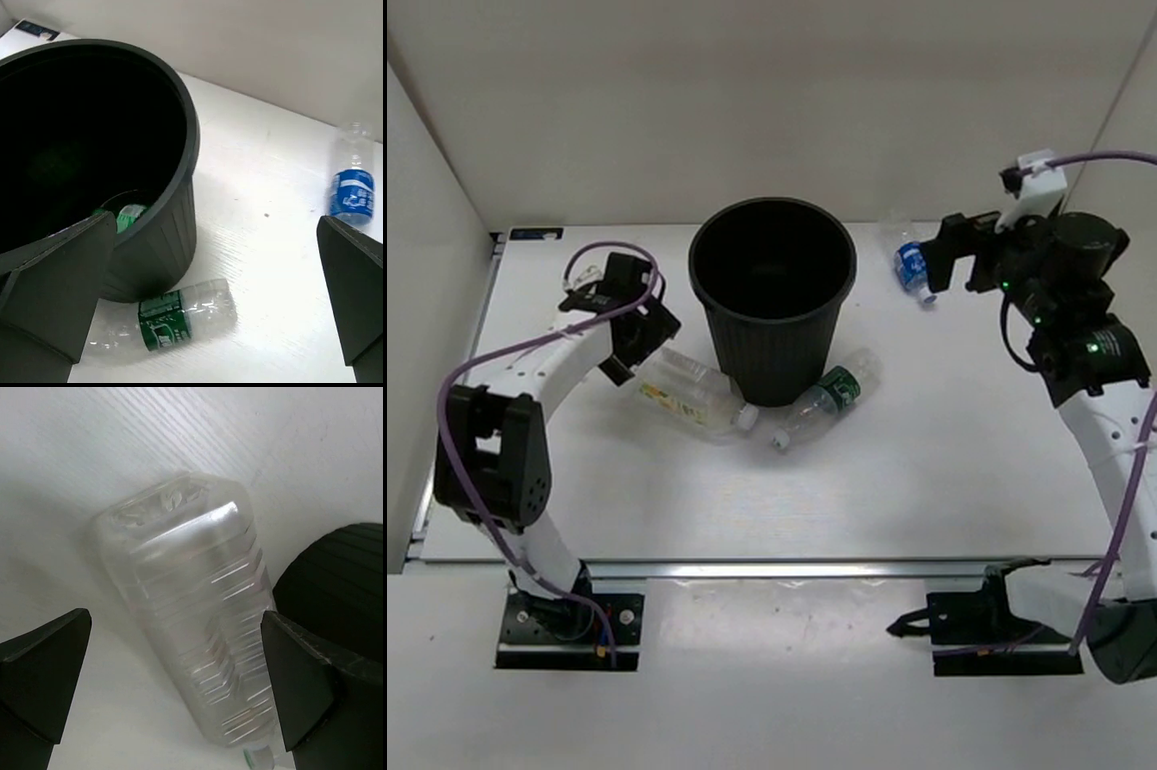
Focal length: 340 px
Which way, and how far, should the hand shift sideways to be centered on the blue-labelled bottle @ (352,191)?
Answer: 18.4 cm to the right.
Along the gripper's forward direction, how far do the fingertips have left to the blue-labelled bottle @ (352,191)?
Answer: 22.7 cm.
